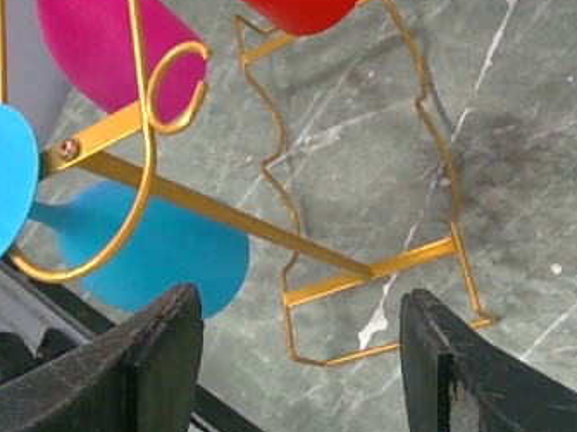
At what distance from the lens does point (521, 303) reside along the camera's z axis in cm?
48.2

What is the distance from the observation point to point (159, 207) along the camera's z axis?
0.360 metres

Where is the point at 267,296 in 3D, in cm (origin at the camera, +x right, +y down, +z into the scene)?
(-1.8, 7.2, 60.8)

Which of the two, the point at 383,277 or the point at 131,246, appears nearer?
the point at 131,246

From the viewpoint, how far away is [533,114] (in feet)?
1.667

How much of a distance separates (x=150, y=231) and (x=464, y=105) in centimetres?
29.9

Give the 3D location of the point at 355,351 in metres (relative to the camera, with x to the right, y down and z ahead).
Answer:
(0.055, 0.110, 0.547)

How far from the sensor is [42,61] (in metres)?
0.843

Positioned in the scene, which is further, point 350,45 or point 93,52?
point 350,45

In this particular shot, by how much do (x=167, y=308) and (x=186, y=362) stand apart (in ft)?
0.044

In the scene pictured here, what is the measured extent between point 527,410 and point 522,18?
1.687 feet

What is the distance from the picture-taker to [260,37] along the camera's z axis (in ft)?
2.247

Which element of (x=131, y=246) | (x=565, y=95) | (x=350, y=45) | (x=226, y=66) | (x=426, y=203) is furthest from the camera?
(x=226, y=66)

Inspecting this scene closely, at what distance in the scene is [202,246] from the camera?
1.237ft

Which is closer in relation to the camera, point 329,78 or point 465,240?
point 465,240

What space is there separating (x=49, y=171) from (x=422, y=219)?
1.102 feet

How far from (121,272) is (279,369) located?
0.261 metres

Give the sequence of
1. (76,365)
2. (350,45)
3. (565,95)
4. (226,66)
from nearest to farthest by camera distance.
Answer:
(76,365) → (565,95) → (350,45) → (226,66)

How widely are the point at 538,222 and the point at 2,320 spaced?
618 mm

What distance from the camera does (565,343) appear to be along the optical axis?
1.504 feet

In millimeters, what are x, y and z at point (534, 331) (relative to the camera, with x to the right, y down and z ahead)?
(175, 82, 472)

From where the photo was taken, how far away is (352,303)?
55.9cm

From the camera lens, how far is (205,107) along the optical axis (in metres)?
0.705
